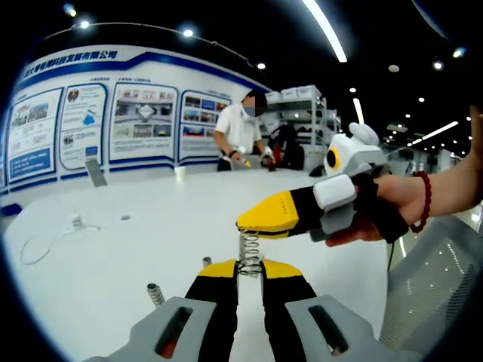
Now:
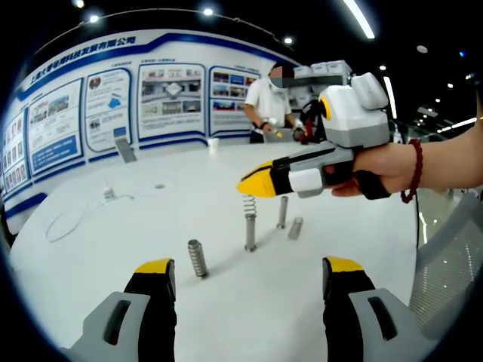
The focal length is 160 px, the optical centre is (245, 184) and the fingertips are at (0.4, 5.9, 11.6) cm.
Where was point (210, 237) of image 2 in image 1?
[172, 278]
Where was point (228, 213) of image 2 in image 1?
[190, 251]
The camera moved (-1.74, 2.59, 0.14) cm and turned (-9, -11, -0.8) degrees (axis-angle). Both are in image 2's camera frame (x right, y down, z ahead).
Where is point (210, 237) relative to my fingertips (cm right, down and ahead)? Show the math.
Match in image 1: (172, 278)
Lens distortion: too large to triangulate
Depth by eye ≈ 24.5 cm
Right of the camera ≈ -5.6 cm
Down from the camera ≈ 8.6 cm
Offset = (right, down, depth) − fingertips = (-5.6, 8.6, 24.5) − (0.4, 5.9, 11.6) = (-6.0, 2.7, 12.9) cm
Between the fingers? no
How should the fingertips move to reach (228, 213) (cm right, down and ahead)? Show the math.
Match in image 1: (190, 251)
Lens distortion: small
Without the rotation = (190, 251) rotated by (9, 11, 0.8) degrees = (224, 220)
Parallax in y = 220 − 213 = 7 px, too small to triangulate
Depth by eye ≈ 31.7 cm
Right of the camera = (x − centre x) × depth ÷ focal length = (228 − 245) × 31.7 ÷ 160 = -3.4 cm
Down from the camera = (y − centre y) × depth ÷ focal length = (213 − 184) × 31.7 ÷ 160 = 5.7 cm
Offset = (right, down, depth) − fingertips = (-3.4, 5.7, 31.7) − (0.4, 5.9, 11.6) = (-3.8, -0.2, 20.1) cm
Between the fingers? no
